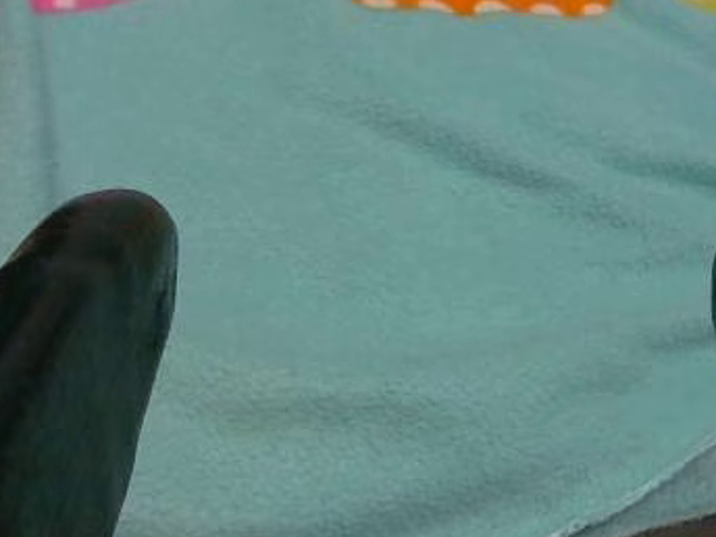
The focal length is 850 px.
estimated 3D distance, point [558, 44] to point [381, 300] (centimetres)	16
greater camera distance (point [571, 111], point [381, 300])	point [571, 111]
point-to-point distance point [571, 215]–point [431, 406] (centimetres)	10
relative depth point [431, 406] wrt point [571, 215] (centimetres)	-5
